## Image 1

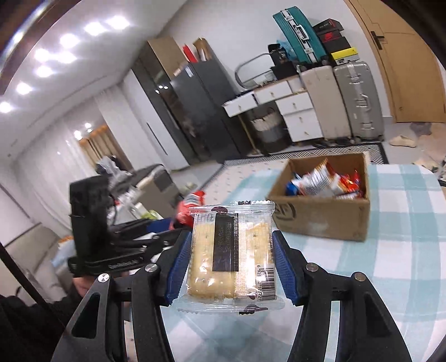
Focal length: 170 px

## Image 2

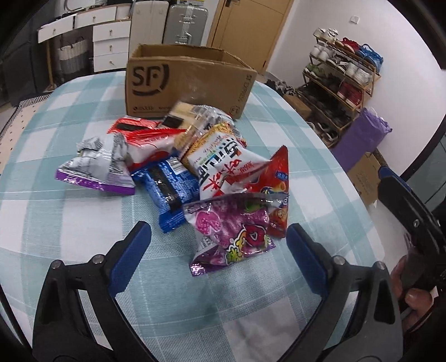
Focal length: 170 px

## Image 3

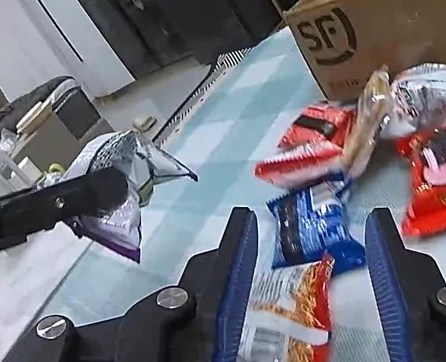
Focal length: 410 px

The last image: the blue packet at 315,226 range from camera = 0.29 m
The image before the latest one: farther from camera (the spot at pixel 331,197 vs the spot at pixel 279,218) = The spot at pixel 331,197
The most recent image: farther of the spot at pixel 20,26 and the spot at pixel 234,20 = The spot at pixel 20,26
